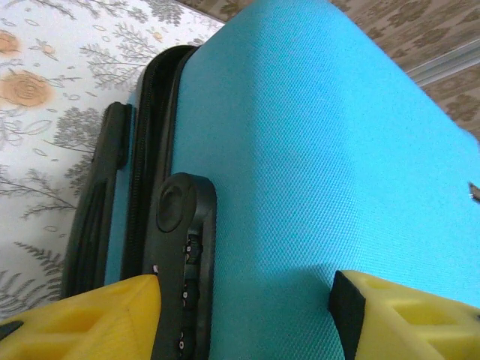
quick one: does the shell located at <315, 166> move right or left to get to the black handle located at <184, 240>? left
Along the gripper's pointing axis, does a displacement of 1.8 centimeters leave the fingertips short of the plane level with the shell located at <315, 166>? yes
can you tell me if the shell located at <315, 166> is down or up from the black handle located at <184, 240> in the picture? up
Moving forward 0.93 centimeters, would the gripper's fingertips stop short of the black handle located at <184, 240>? yes
